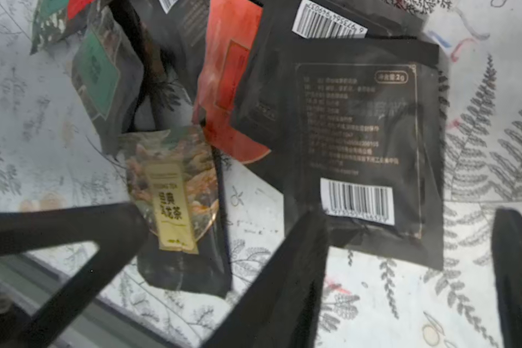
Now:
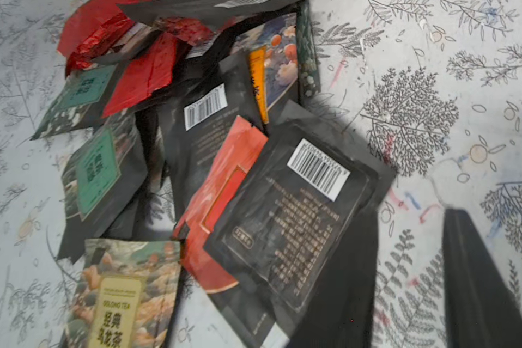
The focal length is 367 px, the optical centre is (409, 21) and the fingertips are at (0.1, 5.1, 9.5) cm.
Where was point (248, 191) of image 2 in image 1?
[258, 66]
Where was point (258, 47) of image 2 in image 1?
out of view
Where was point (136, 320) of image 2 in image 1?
[187, 196]
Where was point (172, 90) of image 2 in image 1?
out of view
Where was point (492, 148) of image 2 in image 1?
out of view
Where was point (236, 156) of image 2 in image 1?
[227, 30]
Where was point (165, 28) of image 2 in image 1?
out of view
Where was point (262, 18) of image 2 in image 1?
out of view
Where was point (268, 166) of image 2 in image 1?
[272, 36]
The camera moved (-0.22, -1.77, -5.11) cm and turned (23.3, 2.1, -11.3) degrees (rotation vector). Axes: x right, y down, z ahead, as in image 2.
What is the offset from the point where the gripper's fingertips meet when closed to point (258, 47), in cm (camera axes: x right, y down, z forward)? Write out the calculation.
Match in image 1: out of view, so can't triangulate
Depth by eye ≈ 25.4 cm
Right of the camera = (x - centre x) * depth / focal length = (258 - 409) * 25.4 / 367 = -10.5 cm
Down from the camera = (y - centre y) * depth / focal length = (47 - 21) * 25.4 / 367 = 1.8 cm
From the fingertips = (right, down, depth) - fingertips = (-10.5, 1.8, 25.4) - (0.1, 5.1, 9.5) = (-10.6, -3.3, 15.9) cm
Between the fingers? no
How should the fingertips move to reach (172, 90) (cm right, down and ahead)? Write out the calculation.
Match in image 1: out of view, so can't triangulate
Depth by eye ≈ 24.3 cm
Right of the camera ≈ -15.7 cm
Down from the camera ≈ 4.3 cm
From the fingertips = (right, down, depth) - fingertips = (-15.7, 4.3, 24.3) - (0.1, 5.1, 9.5) = (-15.8, -0.8, 14.8) cm
Between the fingers? no
